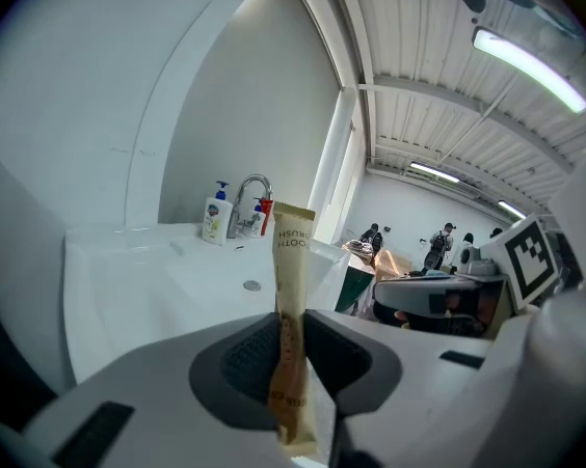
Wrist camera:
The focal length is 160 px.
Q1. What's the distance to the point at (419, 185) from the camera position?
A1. around 3.69 metres

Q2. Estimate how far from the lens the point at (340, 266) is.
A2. around 0.68 metres

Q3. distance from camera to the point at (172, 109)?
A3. around 0.29 metres

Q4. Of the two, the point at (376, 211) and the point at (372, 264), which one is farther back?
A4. the point at (376, 211)

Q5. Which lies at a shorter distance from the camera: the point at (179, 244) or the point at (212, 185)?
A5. the point at (179, 244)

